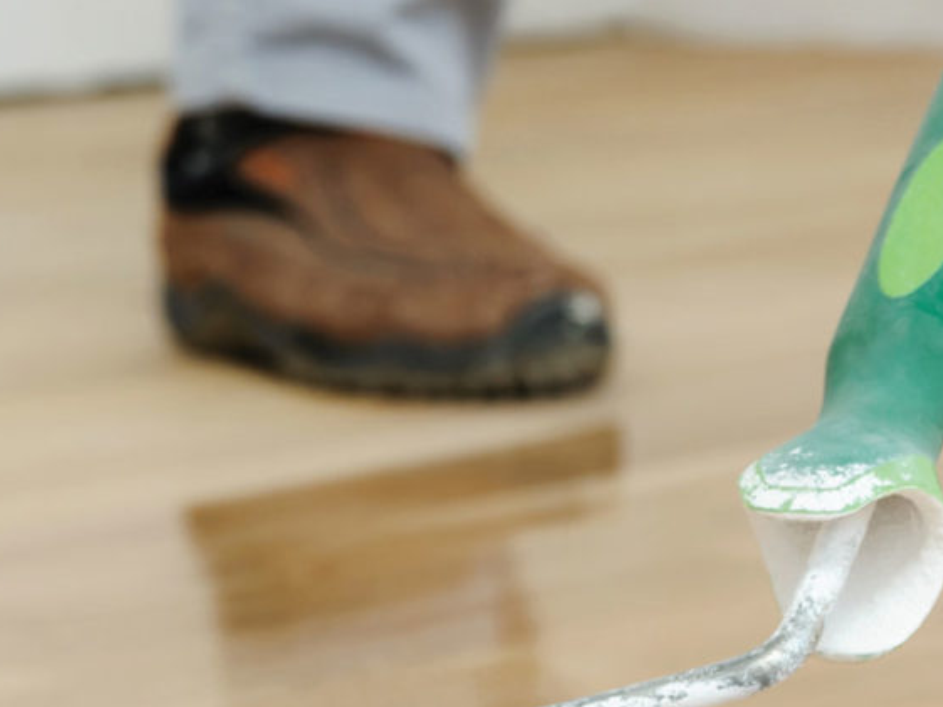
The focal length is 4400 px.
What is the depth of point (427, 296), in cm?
166.8
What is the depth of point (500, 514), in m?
1.46
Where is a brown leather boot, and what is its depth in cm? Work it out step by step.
Location: (363, 267)
Opposite edges: (165, 195), (605, 353)
Span in pixels = √((605 − 165)² + (353 − 195)²) = 468 px
Actual span ≈ 18.4 cm
Depth = focal length × actual span / span in pixels = 4400 × 18.4 / 468 = 173.0 cm
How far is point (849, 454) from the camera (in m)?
0.98
